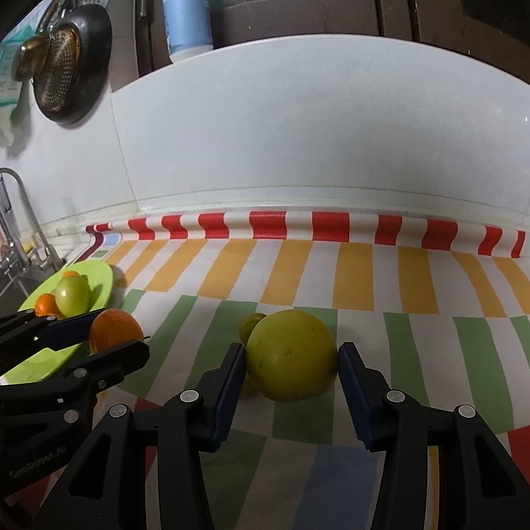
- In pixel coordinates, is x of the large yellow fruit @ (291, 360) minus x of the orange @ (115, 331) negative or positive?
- positive
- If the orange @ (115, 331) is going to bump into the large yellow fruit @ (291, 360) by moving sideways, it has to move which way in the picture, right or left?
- right
